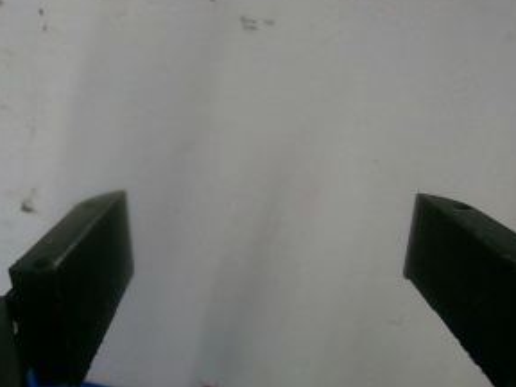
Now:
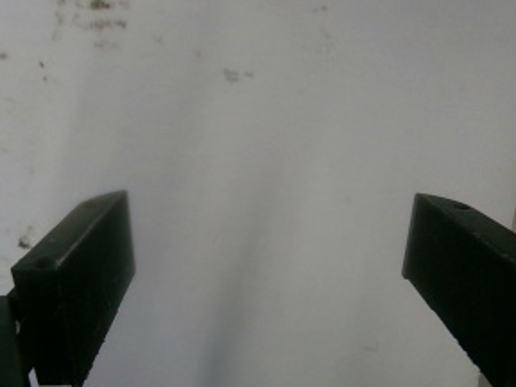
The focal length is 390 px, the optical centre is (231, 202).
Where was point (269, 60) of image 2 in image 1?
[292, 5]
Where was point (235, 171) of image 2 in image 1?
[253, 130]
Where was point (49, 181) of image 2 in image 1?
[52, 141]
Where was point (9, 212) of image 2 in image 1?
[11, 174]
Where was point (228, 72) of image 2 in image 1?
[246, 20]
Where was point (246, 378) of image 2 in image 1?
[262, 351]
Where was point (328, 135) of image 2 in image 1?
[356, 90]
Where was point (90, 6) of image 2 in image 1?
out of view
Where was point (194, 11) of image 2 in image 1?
out of view
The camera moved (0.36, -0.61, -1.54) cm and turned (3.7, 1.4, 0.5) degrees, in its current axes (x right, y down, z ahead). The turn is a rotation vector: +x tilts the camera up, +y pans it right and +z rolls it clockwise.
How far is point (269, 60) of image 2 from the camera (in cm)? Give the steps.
In image 1: (292, 5)
Lens distortion: small
Corrected for the turn = (292, 5) rotated by (-3.7, -1.4, -0.5) degrees = (279, 36)
Parallax in y = 36 - 60 = -24 px
Pixels from centre = 36 - 202 = -166 px
Depth = (focal length * move down - pixels from centre * move ahead) / parallax = (390 * (-0.61) - (-166) * (-1.54)) / (-24) = (-237.9 - 255.64) / (-24) = -493.54 / (-24) = 20.6 cm
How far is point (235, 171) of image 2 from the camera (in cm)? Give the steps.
In image 1: (253, 130)
Lens distortion: small
Corrected for the turn = (253, 130) rotated by (-3.7, -1.4, -0.5) degrees = (243, 156)
Parallax in y = 156 - 171 = -15 px
Pixels from centre = 156 - 202 = -46 px
Depth = (focal length * move down - pixels from centre * move ahead) / parallax = (390 * (-0.61) - (-46) * (-1.54)) / (-15) = (-237.9 - 70.84) / (-15) = -308.74 / (-15) = 20.6 cm
